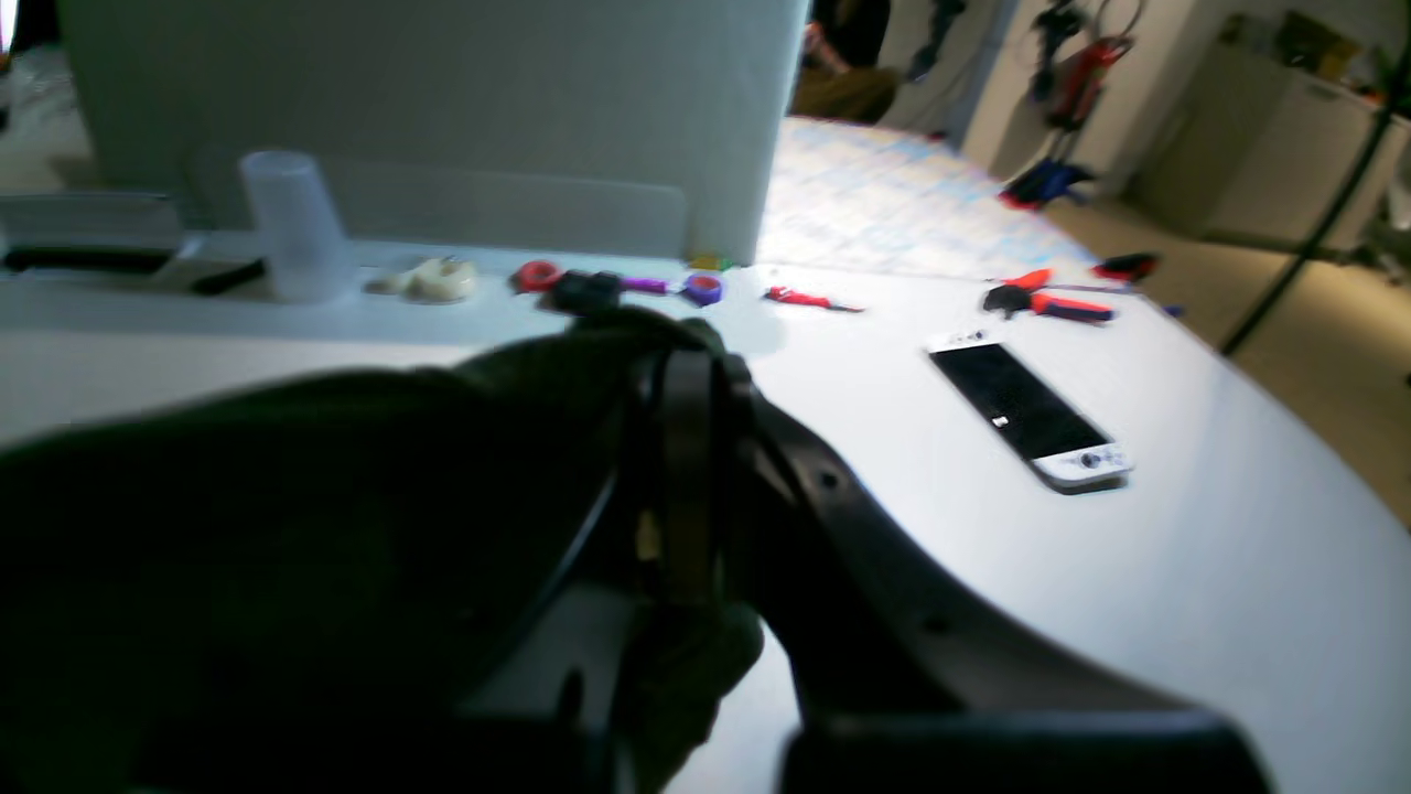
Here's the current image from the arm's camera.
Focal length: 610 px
| the phone seen at (1025, 412) depth (from camera) | 627 millimetres |
| range the white cup seen at (292, 225) to the phone seen at (1025, 412) | 752 millimetres |
| the white cup seen at (292, 225) distance to camera | 576 millimetres |
| the white cup seen at (292, 225) end-to-end length | 146 millimetres |
